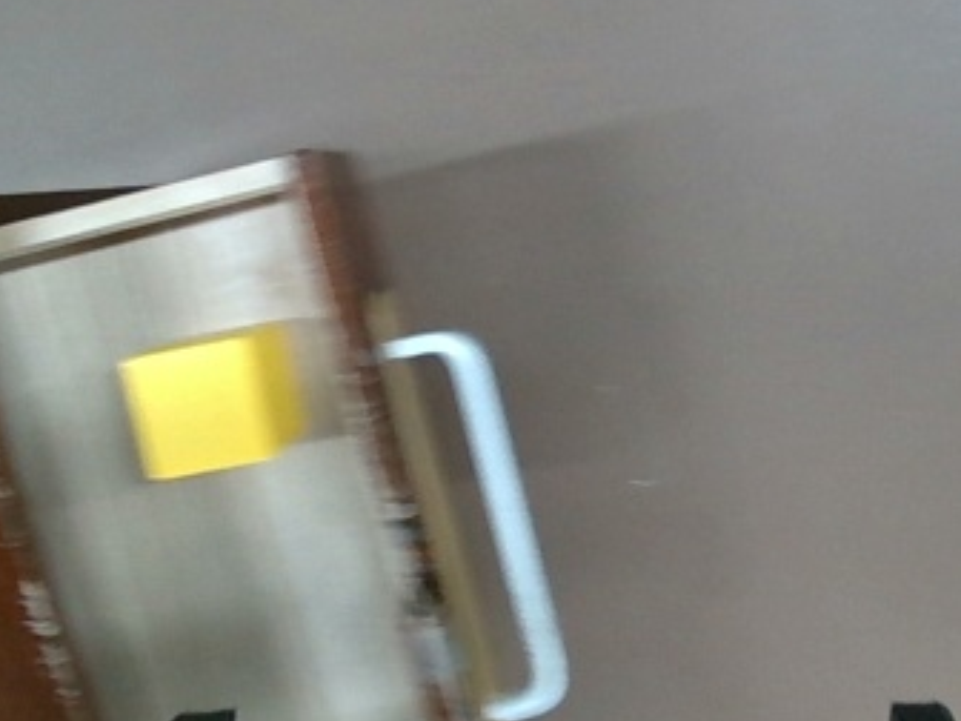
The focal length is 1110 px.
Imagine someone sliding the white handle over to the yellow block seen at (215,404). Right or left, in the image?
left

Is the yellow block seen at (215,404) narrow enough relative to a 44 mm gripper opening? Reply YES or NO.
NO.

